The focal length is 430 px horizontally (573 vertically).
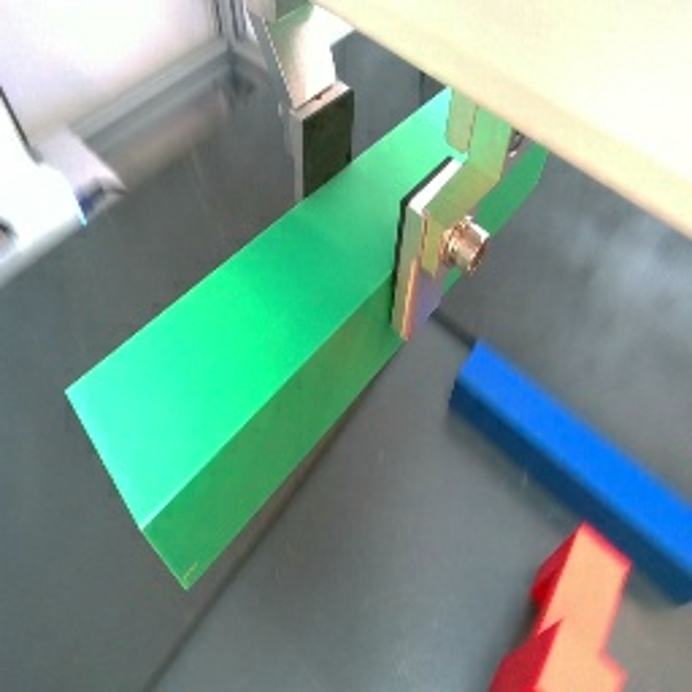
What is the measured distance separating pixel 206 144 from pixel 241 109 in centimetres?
3.8

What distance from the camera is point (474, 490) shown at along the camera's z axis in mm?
348

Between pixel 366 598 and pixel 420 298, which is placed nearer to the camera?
pixel 420 298

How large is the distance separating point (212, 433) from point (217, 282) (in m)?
0.042

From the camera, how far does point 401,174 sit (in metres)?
0.168

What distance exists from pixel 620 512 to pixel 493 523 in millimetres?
88

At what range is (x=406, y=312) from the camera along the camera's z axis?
14.4cm

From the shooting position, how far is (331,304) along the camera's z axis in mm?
134

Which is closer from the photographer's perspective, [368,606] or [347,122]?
[347,122]

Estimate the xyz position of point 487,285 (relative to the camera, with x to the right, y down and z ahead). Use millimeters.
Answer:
(142, -45, 399)

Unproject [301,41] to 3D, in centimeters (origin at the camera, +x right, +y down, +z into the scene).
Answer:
(-1.2, -7.7, 14.0)

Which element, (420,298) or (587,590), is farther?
(587,590)

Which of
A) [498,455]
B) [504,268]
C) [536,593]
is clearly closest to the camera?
[536,593]

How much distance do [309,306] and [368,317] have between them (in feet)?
0.071

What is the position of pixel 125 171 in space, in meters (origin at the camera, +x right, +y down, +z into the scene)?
(-0.286, -0.180, 0.567)

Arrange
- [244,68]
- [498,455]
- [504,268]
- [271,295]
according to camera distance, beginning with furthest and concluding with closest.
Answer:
[244,68]
[504,268]
[498,455]
[271,295]

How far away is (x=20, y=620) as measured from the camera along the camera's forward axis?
23.8cm

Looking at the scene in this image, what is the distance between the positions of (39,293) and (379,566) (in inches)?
10.41

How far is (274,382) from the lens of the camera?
121mm

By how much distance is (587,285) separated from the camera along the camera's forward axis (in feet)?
1.187

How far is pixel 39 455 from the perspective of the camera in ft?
0.800

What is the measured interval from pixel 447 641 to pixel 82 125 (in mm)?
661

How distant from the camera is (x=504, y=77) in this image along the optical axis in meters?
0.062
